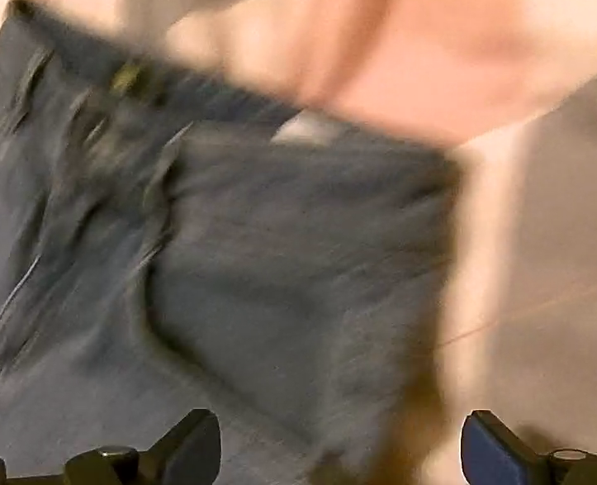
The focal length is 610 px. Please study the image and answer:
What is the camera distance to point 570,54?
0.158m

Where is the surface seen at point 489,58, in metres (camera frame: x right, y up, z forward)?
(0.060, 0.060, 0.185)

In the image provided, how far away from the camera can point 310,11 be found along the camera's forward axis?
0.243m

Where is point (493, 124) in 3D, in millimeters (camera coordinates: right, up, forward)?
(60, 37, 182)

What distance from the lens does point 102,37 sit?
0.957ft

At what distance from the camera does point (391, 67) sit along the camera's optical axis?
0.222m

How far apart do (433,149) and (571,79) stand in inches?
2.03

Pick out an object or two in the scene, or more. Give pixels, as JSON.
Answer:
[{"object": "jeans", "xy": [189, 221]}]

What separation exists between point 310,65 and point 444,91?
0.213ft

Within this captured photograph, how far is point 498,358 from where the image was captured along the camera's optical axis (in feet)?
0.572

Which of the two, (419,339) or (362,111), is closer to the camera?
(419,339)

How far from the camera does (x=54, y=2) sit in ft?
1.066

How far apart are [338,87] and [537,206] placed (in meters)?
0.100

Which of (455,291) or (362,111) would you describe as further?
(362,111)

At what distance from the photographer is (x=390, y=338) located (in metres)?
0.185

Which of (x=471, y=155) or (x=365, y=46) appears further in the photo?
(x=365, y=46)

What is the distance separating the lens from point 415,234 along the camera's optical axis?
0.607 feet

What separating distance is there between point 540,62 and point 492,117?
0.024 metres
